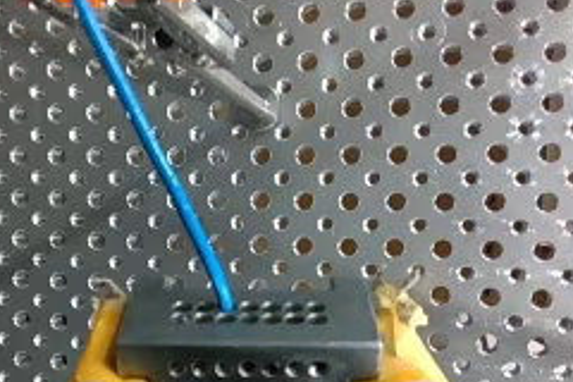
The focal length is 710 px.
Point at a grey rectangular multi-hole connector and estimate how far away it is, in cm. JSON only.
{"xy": [294, 347], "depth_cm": 11.6}
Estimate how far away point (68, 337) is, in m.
0.350
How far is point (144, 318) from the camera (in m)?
0.124
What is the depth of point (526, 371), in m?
0.302
